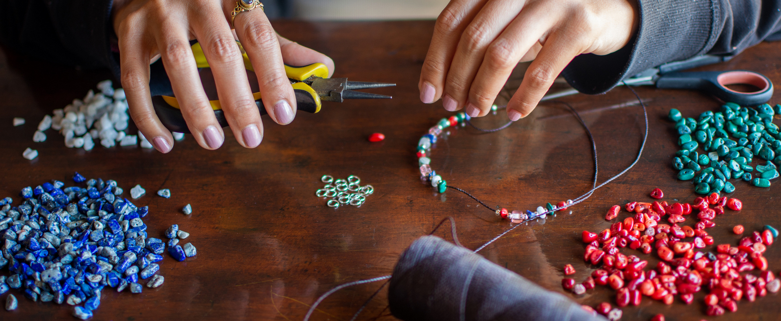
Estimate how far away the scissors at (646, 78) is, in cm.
58.8
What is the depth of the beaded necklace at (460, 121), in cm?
53.9
